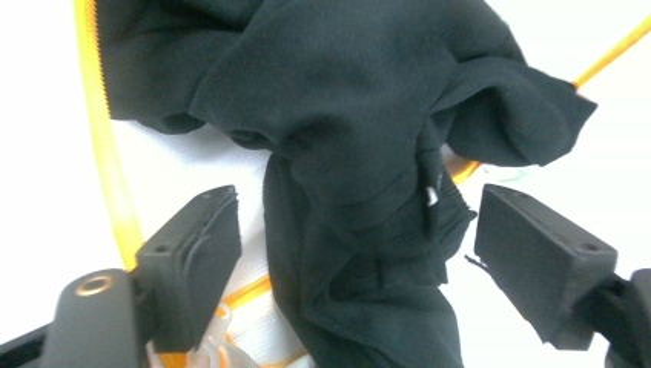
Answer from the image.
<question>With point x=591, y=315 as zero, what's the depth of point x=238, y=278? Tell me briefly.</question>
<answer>Point x=238, y=278 is farther from the camera than point x=591, y=315 by 6.4cm.</answer>
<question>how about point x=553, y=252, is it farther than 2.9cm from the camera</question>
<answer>Yes</answer>
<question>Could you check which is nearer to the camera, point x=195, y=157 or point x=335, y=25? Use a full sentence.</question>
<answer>Of the two, point x=195, y=157 and point x=335, y=25, the one nearest the camera is point x=335, y=25.</answer>
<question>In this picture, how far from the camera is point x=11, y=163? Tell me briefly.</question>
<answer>The photo places point x=11, y=163 at a depth of 12.6cm.</answer>
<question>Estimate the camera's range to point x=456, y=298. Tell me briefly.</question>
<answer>The camera is separated from point x=456, y=298 by 16.3cm.</answer>
